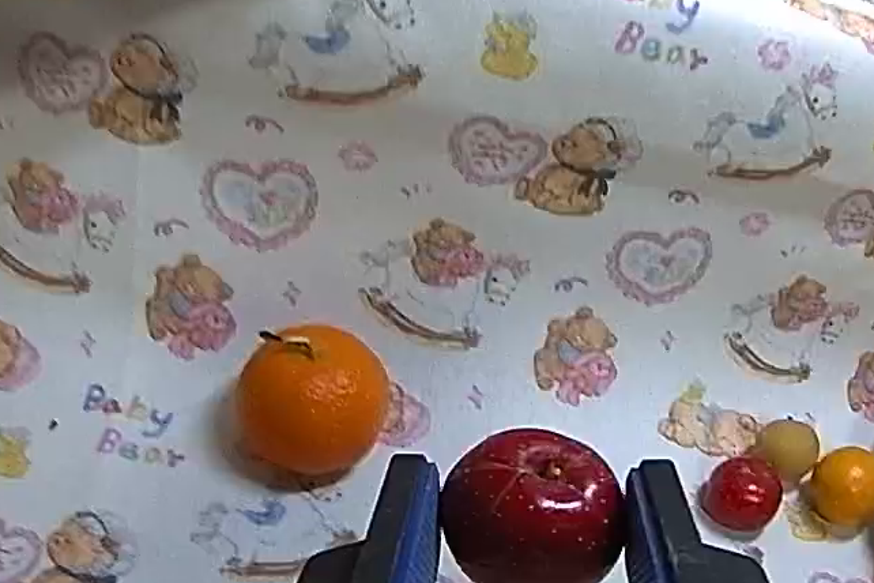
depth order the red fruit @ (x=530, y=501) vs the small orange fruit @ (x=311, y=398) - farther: The small orange fruit
